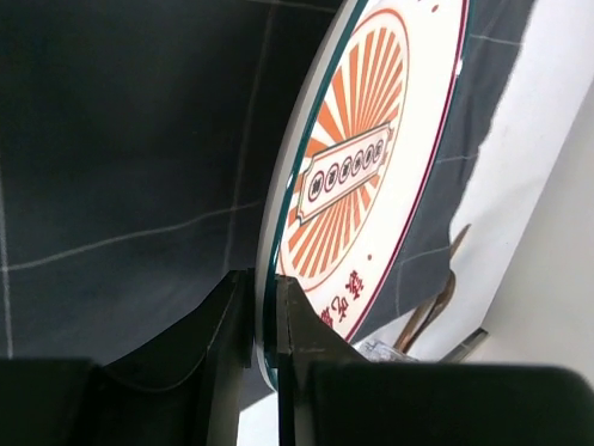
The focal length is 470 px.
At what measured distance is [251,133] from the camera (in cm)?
19.7

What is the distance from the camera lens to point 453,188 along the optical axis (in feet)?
1.294

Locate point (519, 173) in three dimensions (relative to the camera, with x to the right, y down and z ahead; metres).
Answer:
(0.244, -0.054, 0.524)

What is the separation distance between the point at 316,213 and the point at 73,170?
0.099 m

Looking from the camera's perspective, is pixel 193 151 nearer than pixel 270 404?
Yes

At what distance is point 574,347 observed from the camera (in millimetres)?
730

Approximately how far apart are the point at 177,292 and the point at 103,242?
49mm

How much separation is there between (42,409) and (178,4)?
143 mm

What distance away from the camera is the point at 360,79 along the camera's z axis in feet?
0.613

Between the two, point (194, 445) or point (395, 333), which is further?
point (395, 333)

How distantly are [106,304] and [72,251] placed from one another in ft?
0.101

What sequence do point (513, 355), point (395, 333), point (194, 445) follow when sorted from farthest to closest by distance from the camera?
point (513, 355), point (395, 333), point (194, 445)

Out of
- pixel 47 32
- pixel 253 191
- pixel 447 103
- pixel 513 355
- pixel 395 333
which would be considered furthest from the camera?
pixel 513 355

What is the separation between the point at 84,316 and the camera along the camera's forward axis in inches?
6.88

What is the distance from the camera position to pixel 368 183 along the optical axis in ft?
0.788

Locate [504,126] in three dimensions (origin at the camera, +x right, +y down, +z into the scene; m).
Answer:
(0.185, -0.086, 0.425)

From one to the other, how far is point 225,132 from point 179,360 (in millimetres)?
123

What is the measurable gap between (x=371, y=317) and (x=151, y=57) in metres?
0.280

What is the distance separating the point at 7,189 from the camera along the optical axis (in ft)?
0.440

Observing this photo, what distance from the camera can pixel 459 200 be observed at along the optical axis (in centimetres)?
41.9

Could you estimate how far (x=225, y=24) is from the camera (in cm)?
16.4

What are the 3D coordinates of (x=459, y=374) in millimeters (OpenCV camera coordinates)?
(12, 11, 34)

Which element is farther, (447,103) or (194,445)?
(447,103)
